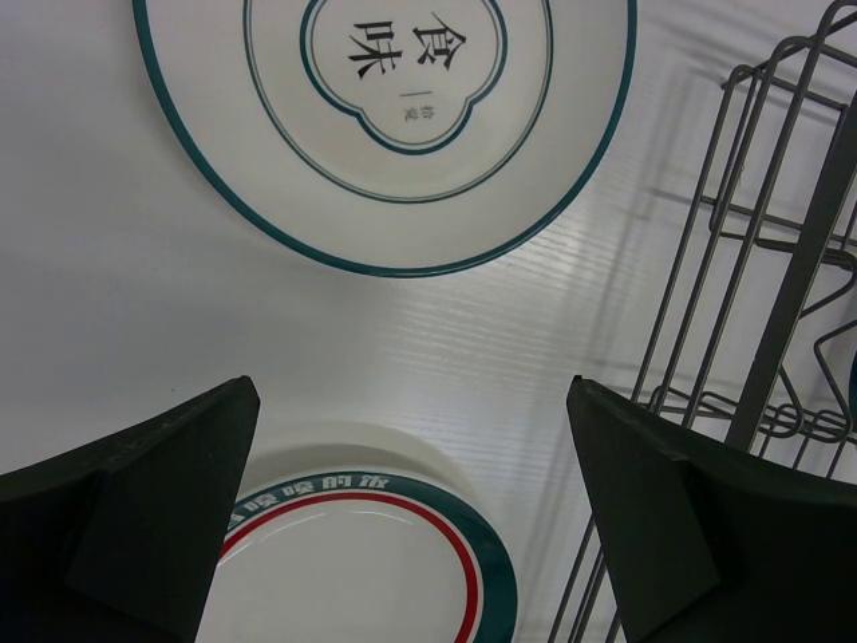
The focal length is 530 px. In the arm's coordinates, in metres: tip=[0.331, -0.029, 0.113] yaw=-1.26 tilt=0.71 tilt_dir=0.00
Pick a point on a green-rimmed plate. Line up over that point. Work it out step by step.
Green-rimmed plate: pixel (403, 137)
Going straight down, the gripper lands at: (361, 318)
Gap right in the picture ≈ 0.021 m
Gap up in the picture ≈ 0.082 m
Picture right, in the arm's axes = (cos(yaw), sin(yaw)) = (cos(-1.26), sin(-1.26)) = (0.306, -0.952)
Picture up, in the arm's axes = (-sin(yaw), cos(yaw)) = (0.952, 0.306)
Move = gap right · picture right + gap up · picture up = 0.021 · (0.306, -0.952) + 0.082 · (0.952, 0.306) = (0.084, 0.005) m
Target = tip + move = (0.331, -0.029) + (0.084, 0.005) = (0.415, -0.024) m
Distance to move = √(0.084² + 0.005²) = 0.084 m
Lined up before moving (within 0.02 m)? 0.084 ≥ 0.02, so no
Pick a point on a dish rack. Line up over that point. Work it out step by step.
Dish rack: pixel (817, 244)
Going straight down, the gripper lands at: (361, 318)
Gap right in the picture ≈ 0.138 m
Gap up in the picture ≈ 0.038 m
Picture right, in the arm's axes = (cos(yaw), sin(yaw)) = (cos(-1.26), sin(-1.26)) = (0.306, -0.952)
Picture up, in the arm's axes = (-sin(yaw), cos(yaw)) = (0.952, 0.306)
Move = gap right · picture right + gap up · picture up = 0.138 · (0.306, -0.952) + 0.038 · (0.952, 0.306) = (0.078, -0.120) m
Target = tip + move = (0.331, -0.029) + (0.078, -0.120) = (0.409, -0.149) m
Distance to move = √(0.078² + (-0.120)²) = 0.143 m
Lined up before moving (within 0.02 m)? 0.143 ≥ 0.02, so no
